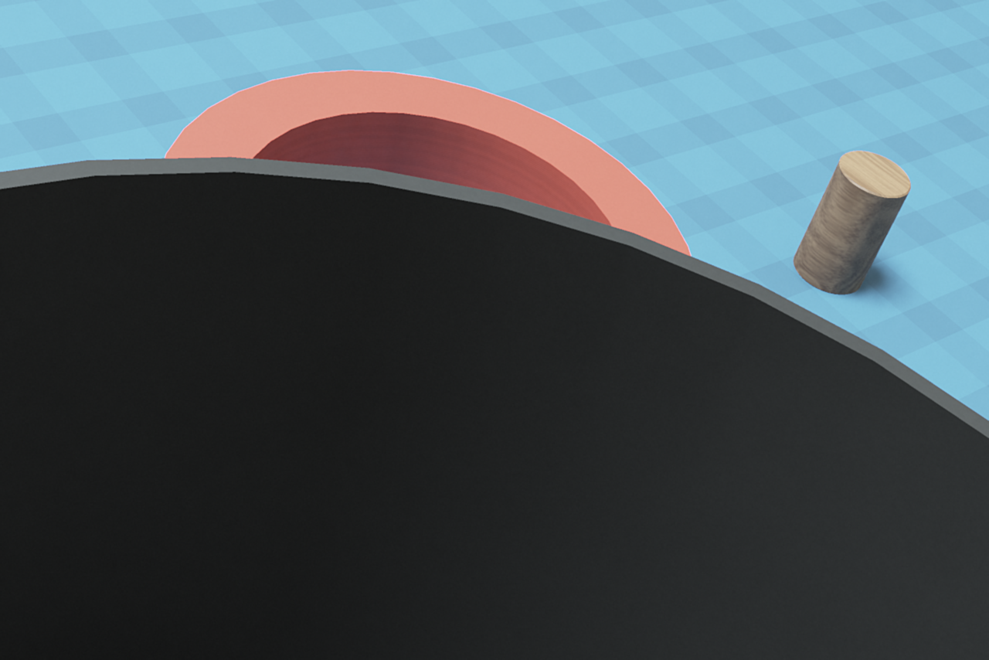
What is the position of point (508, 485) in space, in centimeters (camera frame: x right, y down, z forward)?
(0.2, 2.2, 23.6)

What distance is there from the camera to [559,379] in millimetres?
223

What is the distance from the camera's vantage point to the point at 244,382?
222 mm

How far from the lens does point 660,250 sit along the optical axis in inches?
8.21

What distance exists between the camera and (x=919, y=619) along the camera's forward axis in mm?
212

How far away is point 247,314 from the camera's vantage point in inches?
8.44

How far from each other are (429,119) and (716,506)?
5.53 inches

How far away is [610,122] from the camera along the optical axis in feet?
1.462

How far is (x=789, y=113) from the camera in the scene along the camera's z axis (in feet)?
1.552

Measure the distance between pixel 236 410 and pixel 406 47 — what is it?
24.0 cm

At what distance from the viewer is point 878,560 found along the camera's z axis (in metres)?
0.214

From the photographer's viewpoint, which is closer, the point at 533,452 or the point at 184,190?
the point at 184,190

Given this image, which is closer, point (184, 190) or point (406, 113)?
point (184, 190)

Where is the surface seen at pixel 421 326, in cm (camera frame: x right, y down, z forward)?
(-1.0, 0.0, 21.9)

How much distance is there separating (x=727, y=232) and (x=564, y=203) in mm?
93

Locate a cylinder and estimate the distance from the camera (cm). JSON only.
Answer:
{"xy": [851, 222], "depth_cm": 39.7}

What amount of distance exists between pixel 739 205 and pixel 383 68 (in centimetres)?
10.2
